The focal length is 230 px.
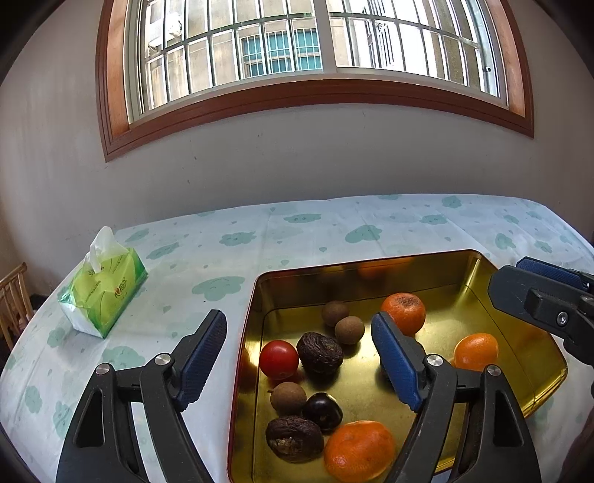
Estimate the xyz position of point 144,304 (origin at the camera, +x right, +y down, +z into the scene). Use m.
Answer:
(-0.203, 0.070, 0.247)

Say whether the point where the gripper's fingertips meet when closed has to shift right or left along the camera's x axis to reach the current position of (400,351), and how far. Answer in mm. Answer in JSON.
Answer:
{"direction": "right", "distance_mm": 41}

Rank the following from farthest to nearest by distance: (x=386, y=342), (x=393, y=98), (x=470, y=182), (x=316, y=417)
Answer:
(x=470, y=182)
(x=393, y=98)
(x=316, y=417)
(x=386, y=342)

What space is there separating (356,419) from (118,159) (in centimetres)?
87.3

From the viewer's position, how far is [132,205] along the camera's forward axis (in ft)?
2.04

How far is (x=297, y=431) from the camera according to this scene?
0.10 metres

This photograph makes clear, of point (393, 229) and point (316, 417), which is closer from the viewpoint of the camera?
point (316, 417)

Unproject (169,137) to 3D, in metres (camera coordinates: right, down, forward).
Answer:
(-0.370, -0.327, 0.519)

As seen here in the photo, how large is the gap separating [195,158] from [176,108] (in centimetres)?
17.1

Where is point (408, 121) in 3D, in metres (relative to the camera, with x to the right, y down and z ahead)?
(0.290, -0.344, 0.480)

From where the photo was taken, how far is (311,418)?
4.55 inches

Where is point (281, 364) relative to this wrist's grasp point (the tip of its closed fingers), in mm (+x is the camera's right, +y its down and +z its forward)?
(-12, 46, 19)

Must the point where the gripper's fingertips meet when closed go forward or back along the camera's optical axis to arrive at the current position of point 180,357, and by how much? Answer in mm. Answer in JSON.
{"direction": "back", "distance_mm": 58}

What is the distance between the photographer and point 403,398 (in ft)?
0.22

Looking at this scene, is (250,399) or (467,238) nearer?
(250,399)

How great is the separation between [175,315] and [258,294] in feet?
0.40

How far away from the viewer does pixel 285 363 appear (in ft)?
0.49

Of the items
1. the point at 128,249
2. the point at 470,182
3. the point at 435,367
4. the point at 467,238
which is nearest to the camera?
the point at 435,367

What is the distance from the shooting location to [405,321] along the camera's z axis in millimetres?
165

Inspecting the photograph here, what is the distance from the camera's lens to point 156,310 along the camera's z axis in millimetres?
237

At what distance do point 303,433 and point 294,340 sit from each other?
98mm

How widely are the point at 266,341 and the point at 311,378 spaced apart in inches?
2.20

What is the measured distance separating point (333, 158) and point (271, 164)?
161mm

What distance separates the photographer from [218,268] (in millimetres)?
305

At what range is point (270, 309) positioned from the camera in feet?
0.72

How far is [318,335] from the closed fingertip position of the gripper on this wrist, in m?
0.05

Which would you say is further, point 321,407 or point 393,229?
point 393,229
